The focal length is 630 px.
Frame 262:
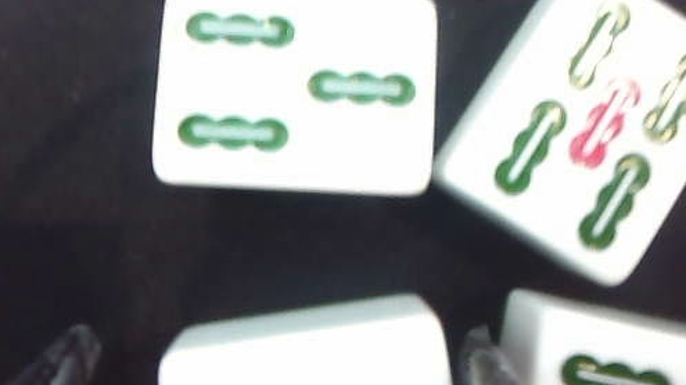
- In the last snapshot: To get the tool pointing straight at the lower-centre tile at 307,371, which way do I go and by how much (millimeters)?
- Right 5 millimeters and down 2 millimeters
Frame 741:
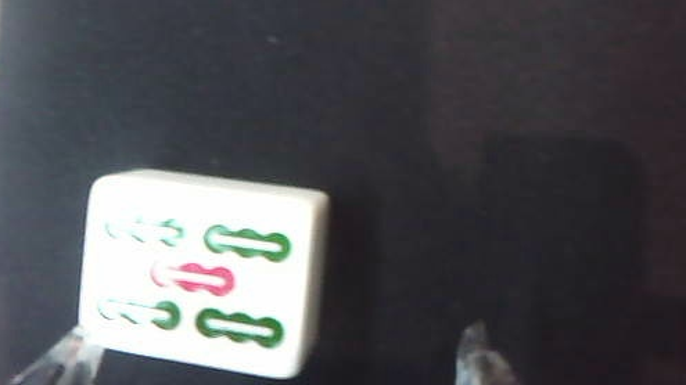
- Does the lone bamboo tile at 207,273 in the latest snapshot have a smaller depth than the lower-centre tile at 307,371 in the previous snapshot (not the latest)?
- No
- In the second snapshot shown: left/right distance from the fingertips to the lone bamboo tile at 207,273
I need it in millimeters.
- Left 15 millimeters
